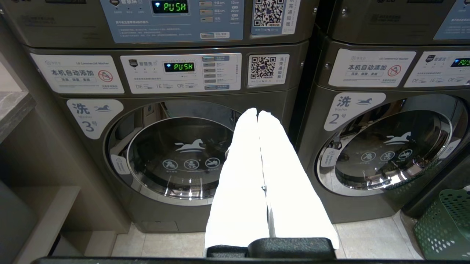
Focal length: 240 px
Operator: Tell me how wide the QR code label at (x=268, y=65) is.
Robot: 3.8 inches
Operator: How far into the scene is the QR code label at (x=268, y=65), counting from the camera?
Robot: 23.7 inches
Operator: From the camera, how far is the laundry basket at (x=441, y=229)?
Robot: 41.3 inches
